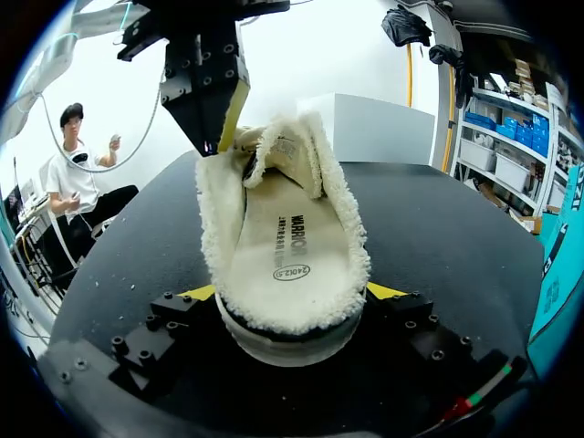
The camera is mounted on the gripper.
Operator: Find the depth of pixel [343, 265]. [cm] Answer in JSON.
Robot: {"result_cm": 8.4}
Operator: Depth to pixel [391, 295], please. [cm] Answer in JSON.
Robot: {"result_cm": 8.0}
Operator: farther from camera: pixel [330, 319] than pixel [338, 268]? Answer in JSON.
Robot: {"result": false}
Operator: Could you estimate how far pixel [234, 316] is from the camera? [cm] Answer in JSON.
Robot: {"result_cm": 6.2}
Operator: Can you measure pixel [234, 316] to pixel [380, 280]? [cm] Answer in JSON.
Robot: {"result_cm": 10.1}
